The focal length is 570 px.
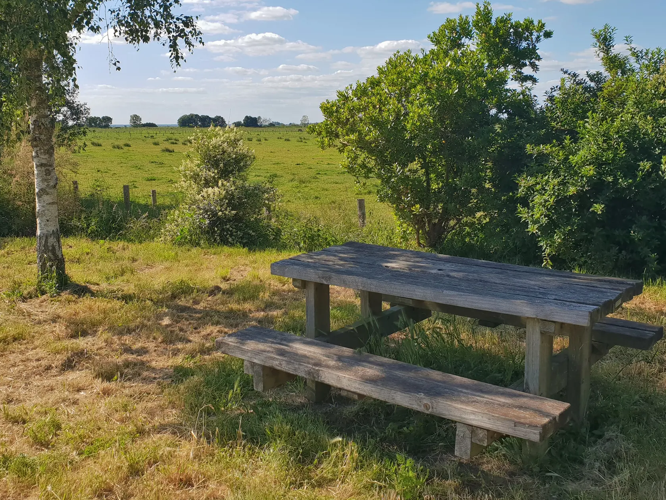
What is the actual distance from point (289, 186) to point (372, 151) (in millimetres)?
14788

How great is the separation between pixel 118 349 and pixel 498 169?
638cm

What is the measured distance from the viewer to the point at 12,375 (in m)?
5.41

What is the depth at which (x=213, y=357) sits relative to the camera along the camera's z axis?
583 cm

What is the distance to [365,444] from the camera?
12.7 feet

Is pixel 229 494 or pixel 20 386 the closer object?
pixel 229 494

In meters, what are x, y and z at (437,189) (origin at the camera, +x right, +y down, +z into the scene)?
(1.80, -1.04, 9.89)

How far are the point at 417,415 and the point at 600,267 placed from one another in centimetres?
503

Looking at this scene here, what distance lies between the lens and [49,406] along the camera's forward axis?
4.71 m

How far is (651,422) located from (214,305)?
17.6ft

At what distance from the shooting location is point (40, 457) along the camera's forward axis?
12.5 ft

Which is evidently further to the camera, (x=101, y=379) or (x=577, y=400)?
(x=101, y=379)

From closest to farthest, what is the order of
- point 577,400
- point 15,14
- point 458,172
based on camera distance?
point 577,400
point 15,14
point 458,172

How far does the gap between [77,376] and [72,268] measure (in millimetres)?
4815

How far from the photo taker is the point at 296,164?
34153mm

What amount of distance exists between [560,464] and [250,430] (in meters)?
2.08

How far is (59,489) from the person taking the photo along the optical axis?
3.41 meters

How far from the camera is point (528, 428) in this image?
2932mm

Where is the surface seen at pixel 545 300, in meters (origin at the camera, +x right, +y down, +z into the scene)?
(1.31, 0.31, 3.56)

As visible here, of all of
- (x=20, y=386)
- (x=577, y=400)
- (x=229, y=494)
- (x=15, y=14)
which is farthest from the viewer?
(x=15, y=14)

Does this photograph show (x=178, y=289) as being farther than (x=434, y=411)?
Yes

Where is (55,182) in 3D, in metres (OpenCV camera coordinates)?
(-3.94, -0.96, 8.00)

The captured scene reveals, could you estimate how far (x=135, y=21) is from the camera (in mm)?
8075
